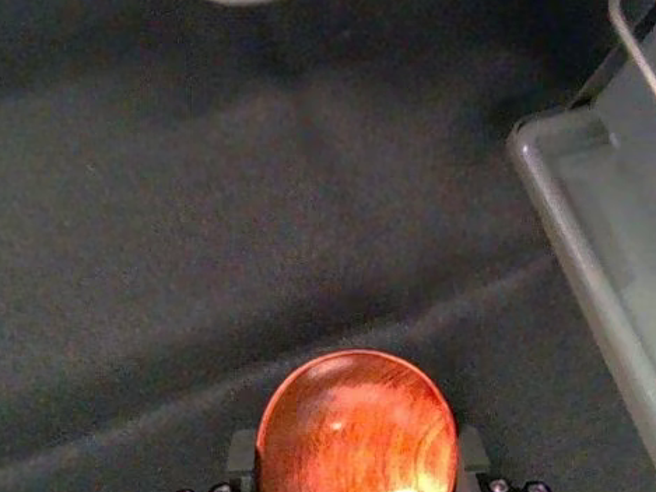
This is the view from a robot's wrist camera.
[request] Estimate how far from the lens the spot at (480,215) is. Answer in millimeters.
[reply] 229
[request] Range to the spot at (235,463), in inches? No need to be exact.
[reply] 6
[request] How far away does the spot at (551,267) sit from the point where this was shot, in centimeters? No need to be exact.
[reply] 22
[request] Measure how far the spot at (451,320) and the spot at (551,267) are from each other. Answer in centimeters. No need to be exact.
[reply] 5
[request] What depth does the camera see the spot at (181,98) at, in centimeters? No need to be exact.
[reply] 24
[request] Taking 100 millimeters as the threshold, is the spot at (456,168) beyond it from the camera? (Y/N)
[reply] Y
